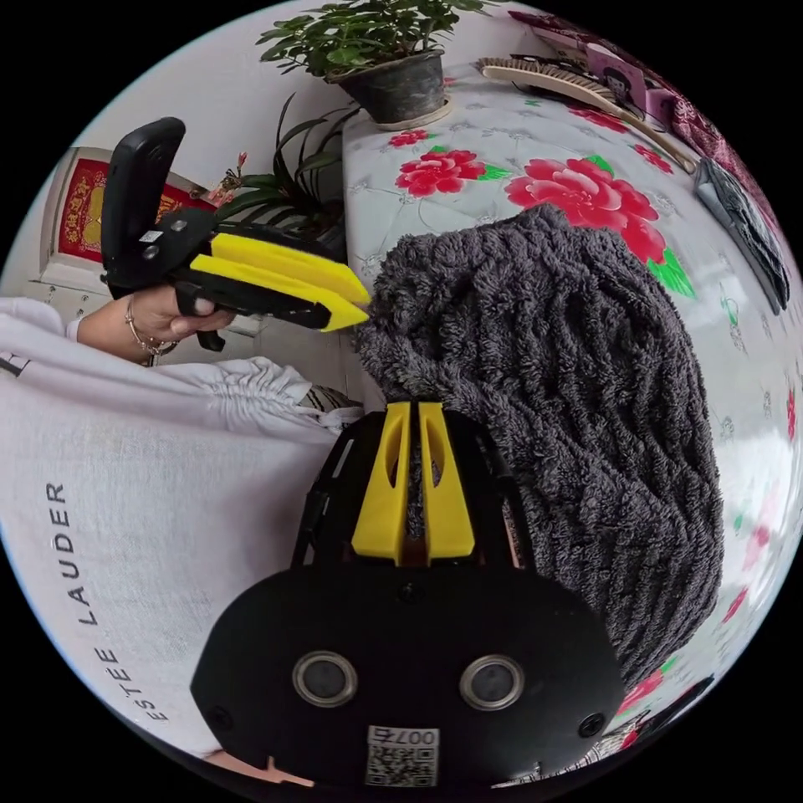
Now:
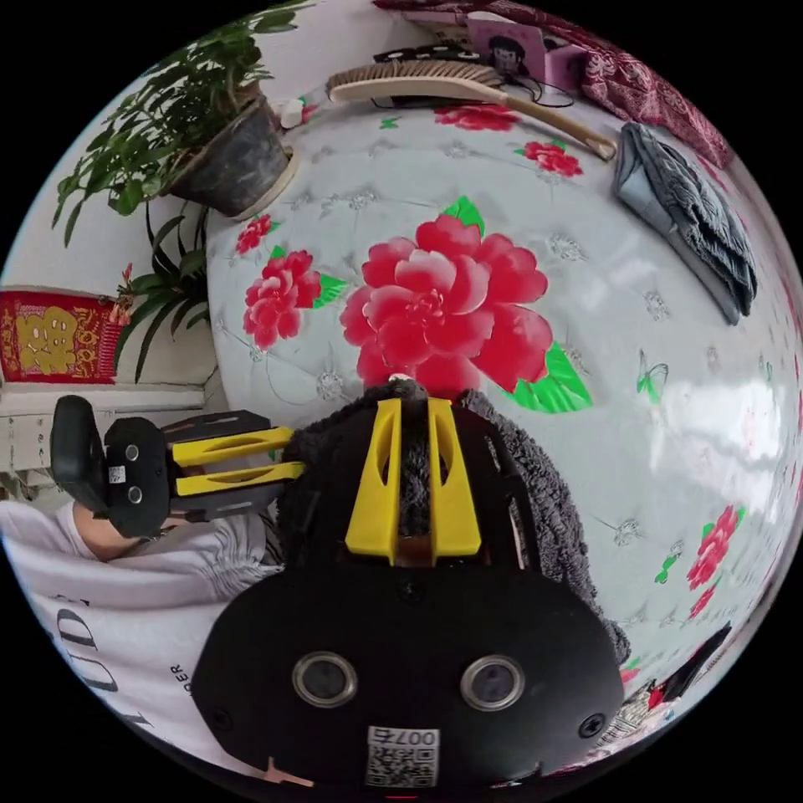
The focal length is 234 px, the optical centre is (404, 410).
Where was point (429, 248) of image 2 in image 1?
[577, 171]
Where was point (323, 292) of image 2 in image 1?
[488, 173]
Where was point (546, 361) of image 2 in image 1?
[663, 255]
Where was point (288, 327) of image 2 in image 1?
[450, 187]
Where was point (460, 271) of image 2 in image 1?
[601, 188]
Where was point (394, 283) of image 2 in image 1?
[552, 180]
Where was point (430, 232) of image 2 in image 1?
[577, 164]
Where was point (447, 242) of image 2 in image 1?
[590, 172]
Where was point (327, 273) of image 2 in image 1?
[491, 164]
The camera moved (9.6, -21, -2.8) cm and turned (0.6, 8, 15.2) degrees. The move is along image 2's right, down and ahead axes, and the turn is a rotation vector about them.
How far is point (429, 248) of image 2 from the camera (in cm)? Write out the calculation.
Match in image 1: (577, 171)
Lens distortion: too large to triangulate
Depth ≈ 22.2 cm
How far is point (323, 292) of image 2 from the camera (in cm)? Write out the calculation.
Match in image 1: (488, 173)
Lens distortion: too large to triangulate
Depth ≈ 25.8 cm
